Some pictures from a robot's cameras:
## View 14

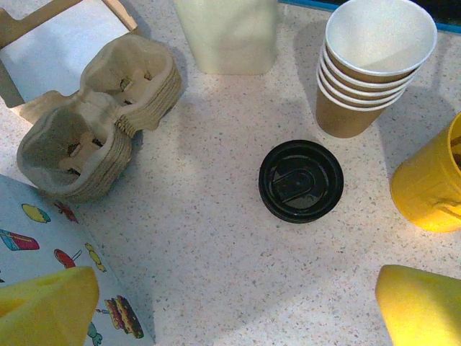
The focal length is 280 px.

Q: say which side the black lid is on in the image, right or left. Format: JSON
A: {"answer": "right"}
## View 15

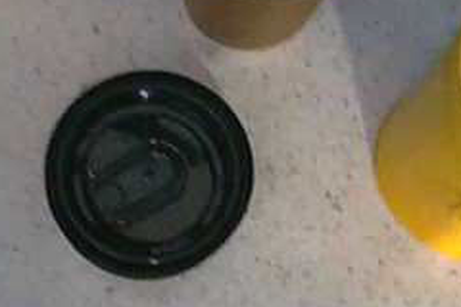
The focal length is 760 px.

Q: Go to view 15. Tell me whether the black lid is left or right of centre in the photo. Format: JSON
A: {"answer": "left"}
